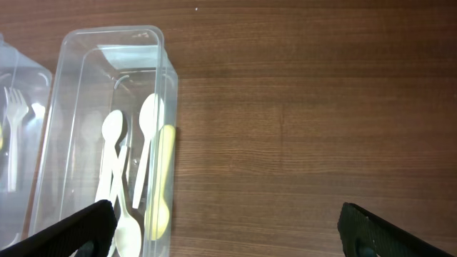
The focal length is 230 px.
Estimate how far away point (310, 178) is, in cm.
32.2
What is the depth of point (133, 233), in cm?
31.7
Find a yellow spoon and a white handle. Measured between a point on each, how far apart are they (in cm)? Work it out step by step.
Yellow spoon: pixel (154, 230), depth ≈ 29.7 cm
White handle: pixel (136, 206), depth ≈ 33.2 cm
Difference across the image ≈ 4.2 cm
Depth difference = 33.2 − 29.7 = 3.5 cm
Total distance = √(difference across the image² + depth difference²) = √(4.2² + 3.5²) = 5.5 cm
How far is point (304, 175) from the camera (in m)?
0.324
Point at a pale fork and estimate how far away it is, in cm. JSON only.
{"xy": [16, 103], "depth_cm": 38.8}
